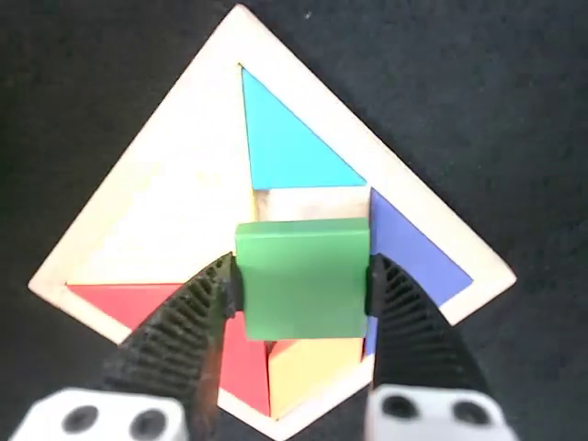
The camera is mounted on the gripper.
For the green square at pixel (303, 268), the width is 35 mm.
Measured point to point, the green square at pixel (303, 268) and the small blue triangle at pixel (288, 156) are 36 mm apart.
